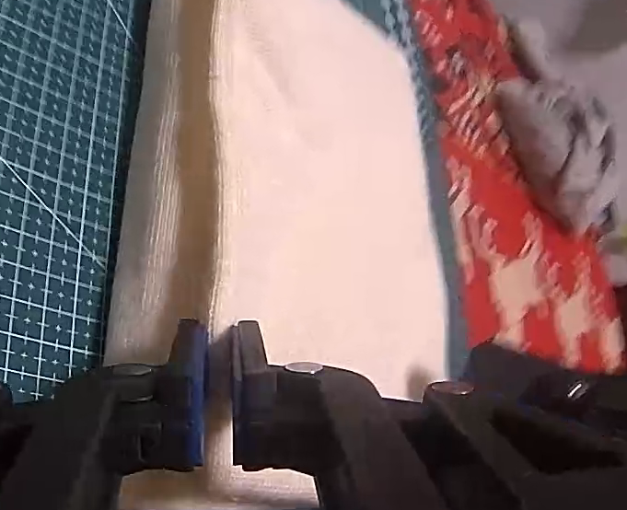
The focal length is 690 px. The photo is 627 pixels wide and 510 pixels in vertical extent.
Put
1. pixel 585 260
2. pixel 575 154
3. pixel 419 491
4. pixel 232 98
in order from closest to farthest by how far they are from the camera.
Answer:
1. pixel 419 491
2. pixel 232 98
3. pixel 575 154
4. pixel 585 260

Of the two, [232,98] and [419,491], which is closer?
[419,491]

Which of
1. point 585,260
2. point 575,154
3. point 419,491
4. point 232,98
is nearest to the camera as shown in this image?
point 419,491

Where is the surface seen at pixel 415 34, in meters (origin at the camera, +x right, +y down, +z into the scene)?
(0.070, -0.144, 0.437)

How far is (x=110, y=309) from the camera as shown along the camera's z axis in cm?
19.6

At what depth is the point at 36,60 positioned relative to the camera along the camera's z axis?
0.645 feet

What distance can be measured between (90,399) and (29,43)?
0.148 meters

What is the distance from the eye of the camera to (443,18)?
19.35 inches

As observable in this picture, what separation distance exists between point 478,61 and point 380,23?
0.495 ft

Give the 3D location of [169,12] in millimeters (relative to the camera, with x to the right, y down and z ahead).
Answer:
(-47, -81, 217)

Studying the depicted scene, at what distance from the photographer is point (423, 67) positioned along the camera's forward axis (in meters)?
0.430

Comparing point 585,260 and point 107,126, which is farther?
point 585,260

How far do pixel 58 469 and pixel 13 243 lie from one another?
4.67 inches

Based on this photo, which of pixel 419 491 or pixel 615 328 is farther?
pixel 615 328

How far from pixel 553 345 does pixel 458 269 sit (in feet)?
0.459

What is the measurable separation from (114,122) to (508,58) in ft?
1.547

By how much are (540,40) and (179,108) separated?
523 millimetres

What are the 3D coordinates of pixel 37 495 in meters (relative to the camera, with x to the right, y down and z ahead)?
(-0.029, 0.027, 0.067)

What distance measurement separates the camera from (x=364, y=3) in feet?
1.290

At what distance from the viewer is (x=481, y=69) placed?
1.702 feet

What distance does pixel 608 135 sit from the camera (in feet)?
1.741

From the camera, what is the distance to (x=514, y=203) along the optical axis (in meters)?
0.482

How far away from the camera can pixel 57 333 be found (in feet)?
0.588
